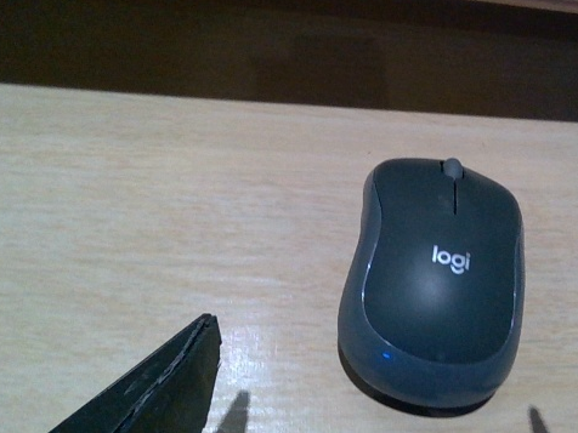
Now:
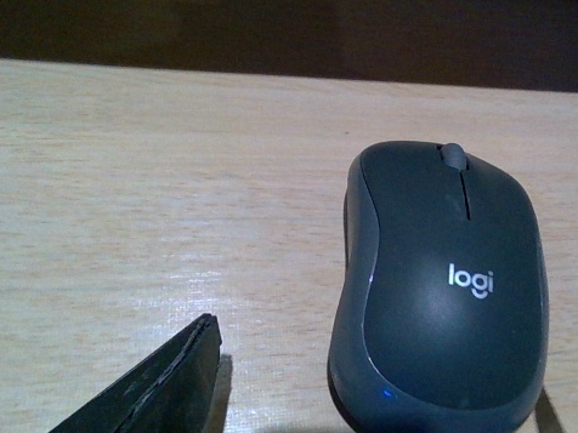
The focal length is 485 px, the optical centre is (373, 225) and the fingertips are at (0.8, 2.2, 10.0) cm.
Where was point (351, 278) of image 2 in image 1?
[357, 260]
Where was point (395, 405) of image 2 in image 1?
[387, 358]
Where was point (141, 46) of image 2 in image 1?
[208, 82]
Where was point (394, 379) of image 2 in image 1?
[385, 336]
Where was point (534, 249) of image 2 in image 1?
[514, 240]
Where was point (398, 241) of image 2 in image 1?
[395, 229]
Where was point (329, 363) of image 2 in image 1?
[338, 332]
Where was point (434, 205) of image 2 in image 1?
[427, 203]
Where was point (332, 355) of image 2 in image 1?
[339, 324]
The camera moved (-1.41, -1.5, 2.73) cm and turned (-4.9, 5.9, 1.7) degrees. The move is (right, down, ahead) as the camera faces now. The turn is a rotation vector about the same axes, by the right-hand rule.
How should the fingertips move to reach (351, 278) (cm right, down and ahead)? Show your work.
Same point in image 1: (357, 260)
Lens distortion: small
Without the rotation = (357, 260) rotated by (4.9, -5.9, -1.7) degrees = (307, 220)
Shift in y = 220 - 278 = -58 px
Pixels from centre = 220 - 225 = -5 px
Depth = (focal length * move down - pixels from centre * move ahead) / shift = (485 * (-1.5) - (-5) * 2.73) / (-58) = (-727.5 - (-13.65)) / (-58) = -713.85 / (-58) = 12.3 cm
Right of the camera = (x - centre x) * depth / focal length = (351 - 373) * 12.3 / 485 = -0.6 cm
Down from the camera = (y - centre y) * depth / focal length = (278 - 225) * 12.3 / 485 = 1.3 cm
From the fingertips = (right, down, depth) - fingertips = (-0.6, 1.3, 12.3) - (0.8, 2.2, 10.0) = (-1.4, -0.9, 2.3) cm
Between the fingers? no
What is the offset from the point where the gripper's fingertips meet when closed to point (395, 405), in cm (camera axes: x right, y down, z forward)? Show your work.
Same point in image 1: (387, 358)
Lens distortion: small
Without the rotation = (387, 358) rotated by (4.9, -5.9, -1.7) degrees = (340, 315)
Shift in y = 315 - 405 = -90 px
Pixels from centre = 315 - 225 = 90 px
Depth = (focal length * move down - pixels from centre * move ahead) / shift = (485 * (-1.5) - 90 * 2.73) / (-90) = (-727.5 - 245.7) / (-90) = -973.2 / (-90) = 10.8 cm
Right of the camera = (x - centre x) * depth / focal length = (395 - 373) * 10.8 / 485 = 0.5 cm
Down from the camera = (y - centre y) * depth / focal length = (405 - 225) * 10.8 / 485 = 4.0 cm
From the fingertips = (right, down, depth) - fingertips = (0.5, 4.0, 10.8) - (0.8, 2.2, 10.0) = (-0.3, 1.8, 0.8) cm
Between the fingers? no
